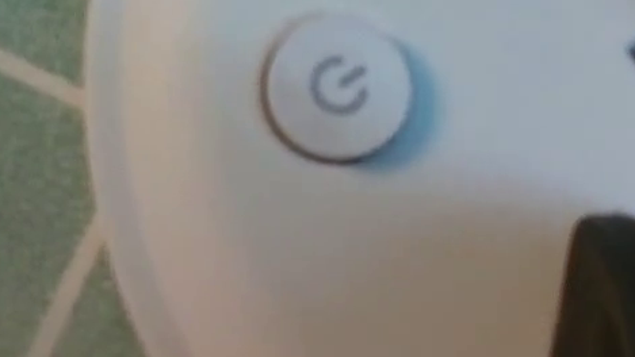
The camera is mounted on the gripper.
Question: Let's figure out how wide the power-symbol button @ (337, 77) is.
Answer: 15 millimetres

